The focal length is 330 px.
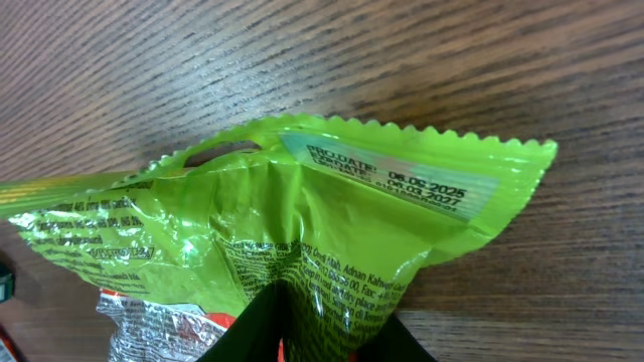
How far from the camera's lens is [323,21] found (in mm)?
80

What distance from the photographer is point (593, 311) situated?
2.99 inches

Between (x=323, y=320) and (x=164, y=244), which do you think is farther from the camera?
(x=164, y=244)

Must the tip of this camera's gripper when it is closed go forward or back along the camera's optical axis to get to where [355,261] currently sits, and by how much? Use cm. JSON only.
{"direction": "back", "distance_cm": 2.6}

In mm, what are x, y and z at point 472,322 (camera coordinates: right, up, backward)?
(42, -39, -89)

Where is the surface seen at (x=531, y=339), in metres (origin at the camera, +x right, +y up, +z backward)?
(0.055, -0.041, -0.084)

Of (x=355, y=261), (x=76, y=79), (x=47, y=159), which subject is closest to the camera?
(x=355, y=261)

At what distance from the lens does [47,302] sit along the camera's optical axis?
0.619 ft

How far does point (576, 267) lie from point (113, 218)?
0.131 metres

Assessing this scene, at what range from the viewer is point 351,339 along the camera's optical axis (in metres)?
0.069

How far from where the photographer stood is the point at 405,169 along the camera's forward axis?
0.069 m

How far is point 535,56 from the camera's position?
2.58 inches

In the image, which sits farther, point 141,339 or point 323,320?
point 141,339

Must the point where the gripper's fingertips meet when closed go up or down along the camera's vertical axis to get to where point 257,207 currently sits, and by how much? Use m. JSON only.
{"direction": "up", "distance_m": 0.027}

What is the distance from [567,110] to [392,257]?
0.047 metres

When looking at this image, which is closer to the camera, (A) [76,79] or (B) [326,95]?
(B) [326,95]

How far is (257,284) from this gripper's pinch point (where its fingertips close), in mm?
19

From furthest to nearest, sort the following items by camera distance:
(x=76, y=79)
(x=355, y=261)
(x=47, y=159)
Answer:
(x=47, y=159) > (x=76, y=79) > (x=355, y=261)

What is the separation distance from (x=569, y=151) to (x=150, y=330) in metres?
0.167

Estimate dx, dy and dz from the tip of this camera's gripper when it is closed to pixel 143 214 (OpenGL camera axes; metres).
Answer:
(-0.055, 0.024, -0.008)

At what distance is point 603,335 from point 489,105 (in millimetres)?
61

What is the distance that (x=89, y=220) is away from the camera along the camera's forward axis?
4.25 inches

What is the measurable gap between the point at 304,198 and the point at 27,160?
0.489ft

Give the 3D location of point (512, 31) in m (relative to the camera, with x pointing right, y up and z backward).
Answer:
(0.039, 0.030, -0.066)

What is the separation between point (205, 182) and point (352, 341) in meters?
0.061

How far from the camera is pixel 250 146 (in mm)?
95

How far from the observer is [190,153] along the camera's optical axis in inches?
4.14
